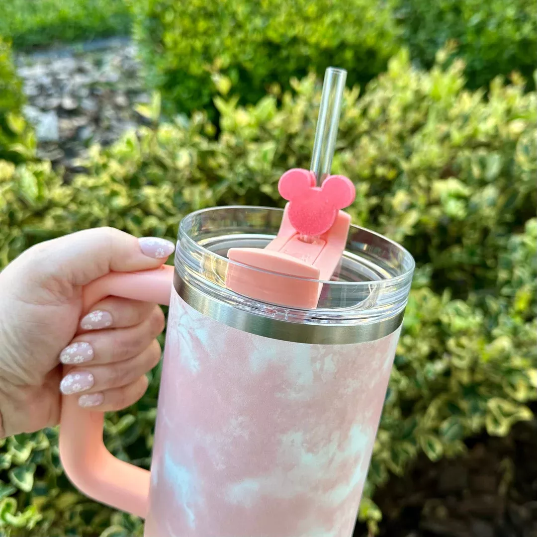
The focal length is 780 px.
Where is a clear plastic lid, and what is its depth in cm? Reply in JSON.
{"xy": [339, 296], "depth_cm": 29.9}
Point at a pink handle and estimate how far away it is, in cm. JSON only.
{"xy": [89, 424], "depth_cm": 37.1}
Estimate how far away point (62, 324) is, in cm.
35.8
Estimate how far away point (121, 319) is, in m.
0.362
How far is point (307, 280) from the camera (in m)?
0.290
